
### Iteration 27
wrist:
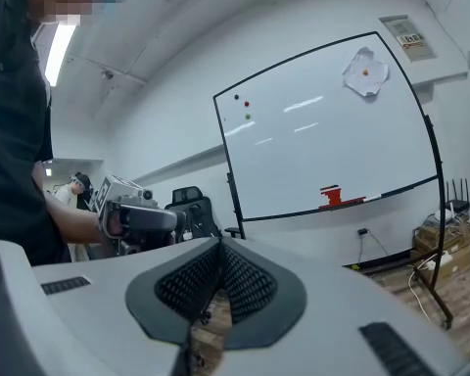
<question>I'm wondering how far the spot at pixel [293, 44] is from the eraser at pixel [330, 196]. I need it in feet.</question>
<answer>4.8 feet</answer>
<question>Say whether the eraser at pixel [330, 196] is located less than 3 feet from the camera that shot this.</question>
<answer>yes</answer>
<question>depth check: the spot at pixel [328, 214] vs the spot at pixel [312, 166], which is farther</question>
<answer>the spot at pixel [328, 214]</answer>
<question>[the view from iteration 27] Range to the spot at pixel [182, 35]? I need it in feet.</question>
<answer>4.2 feet</answer>

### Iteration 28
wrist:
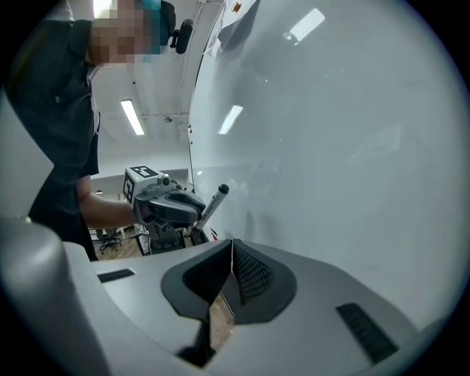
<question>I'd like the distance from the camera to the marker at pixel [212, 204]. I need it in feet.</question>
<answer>0.5 feet</answer>
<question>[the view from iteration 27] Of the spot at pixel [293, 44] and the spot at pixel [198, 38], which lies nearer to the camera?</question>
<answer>the spot at pixel [293, 44]</answer>
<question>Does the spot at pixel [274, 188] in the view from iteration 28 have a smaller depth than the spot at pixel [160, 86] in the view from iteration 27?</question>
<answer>yes</answer>
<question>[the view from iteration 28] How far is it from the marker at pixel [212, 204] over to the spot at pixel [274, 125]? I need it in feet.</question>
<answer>0.4 feet</answer>
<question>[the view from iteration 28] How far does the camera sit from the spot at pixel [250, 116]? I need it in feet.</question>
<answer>0.4 feet</answer>
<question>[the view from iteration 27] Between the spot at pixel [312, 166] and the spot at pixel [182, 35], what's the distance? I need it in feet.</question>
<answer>7.5 feet</answer>
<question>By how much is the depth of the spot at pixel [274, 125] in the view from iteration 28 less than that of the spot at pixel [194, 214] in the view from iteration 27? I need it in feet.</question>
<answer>4.6 feet</answer>
